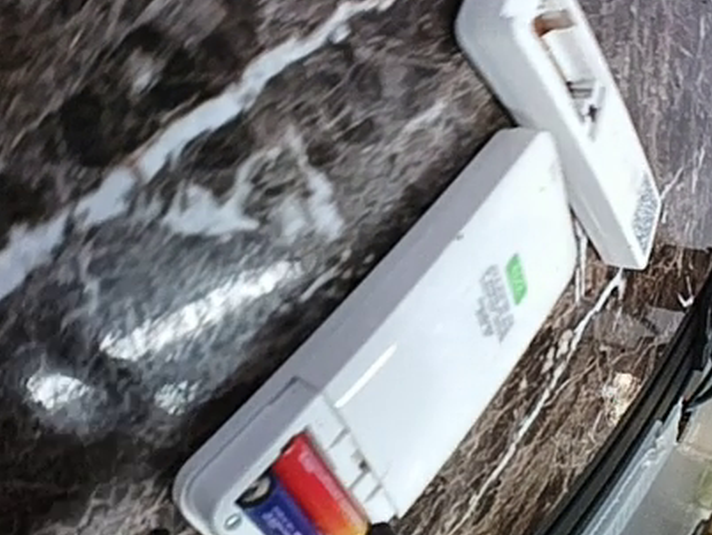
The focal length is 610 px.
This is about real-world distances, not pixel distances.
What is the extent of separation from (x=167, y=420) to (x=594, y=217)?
0.167 meters

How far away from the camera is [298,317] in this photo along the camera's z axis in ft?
0.431

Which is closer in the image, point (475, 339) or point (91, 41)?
point (91, 41)

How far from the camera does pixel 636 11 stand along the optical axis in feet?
0.856

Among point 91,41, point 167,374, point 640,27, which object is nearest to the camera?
point 91,41

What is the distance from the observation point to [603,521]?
33.6cm

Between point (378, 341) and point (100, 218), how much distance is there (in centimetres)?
6.2

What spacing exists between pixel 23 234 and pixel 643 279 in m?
0.307

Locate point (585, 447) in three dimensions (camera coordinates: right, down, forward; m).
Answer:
(0.119, 0.091, 0.289)

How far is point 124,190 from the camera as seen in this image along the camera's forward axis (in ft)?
0.320

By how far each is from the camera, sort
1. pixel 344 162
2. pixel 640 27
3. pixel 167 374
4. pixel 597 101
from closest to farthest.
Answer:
1. pixel 167 374
2. pixel 344 162
3. pixel 597 101
4. pixel 640 27

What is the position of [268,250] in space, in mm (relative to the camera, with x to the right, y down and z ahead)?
(-18, -3, 123)

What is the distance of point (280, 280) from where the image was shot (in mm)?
126

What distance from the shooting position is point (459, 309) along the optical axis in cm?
14.5

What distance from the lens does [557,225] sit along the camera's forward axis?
177 mm

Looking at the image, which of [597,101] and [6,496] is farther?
[597,101]

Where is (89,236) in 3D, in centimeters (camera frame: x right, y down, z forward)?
(-4.4, -0.5, 9.4)

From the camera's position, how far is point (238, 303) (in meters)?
0.119

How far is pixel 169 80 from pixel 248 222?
3.2cm

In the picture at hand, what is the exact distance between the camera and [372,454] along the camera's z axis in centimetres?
13.3

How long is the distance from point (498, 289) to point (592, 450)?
19.1 cm

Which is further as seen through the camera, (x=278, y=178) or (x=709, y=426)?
(x=709, y=426)

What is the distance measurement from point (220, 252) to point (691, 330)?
0.435m
